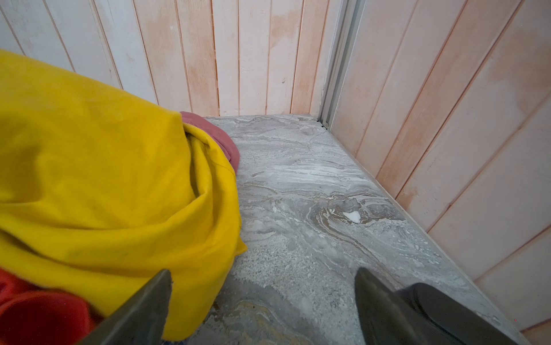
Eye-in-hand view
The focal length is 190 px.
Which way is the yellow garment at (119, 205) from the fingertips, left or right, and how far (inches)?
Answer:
3 inches left
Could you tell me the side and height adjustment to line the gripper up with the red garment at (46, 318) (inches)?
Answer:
4 inches left, 0 inches down
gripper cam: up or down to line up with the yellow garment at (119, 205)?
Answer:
Up
